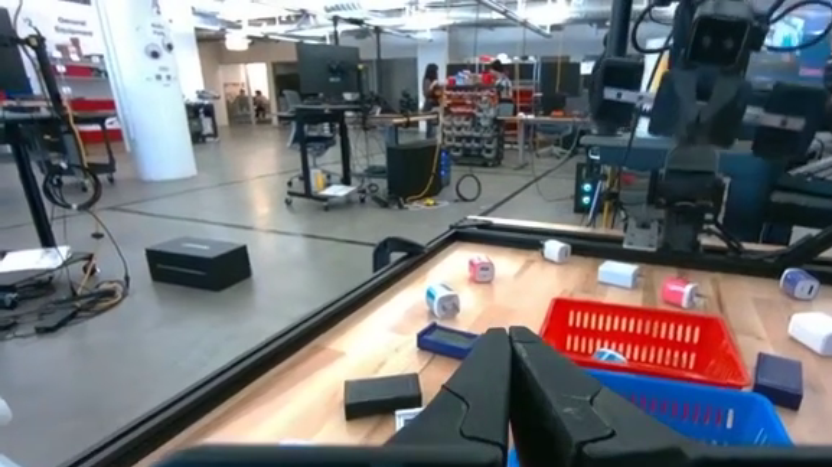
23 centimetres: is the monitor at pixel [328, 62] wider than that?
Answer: Yes
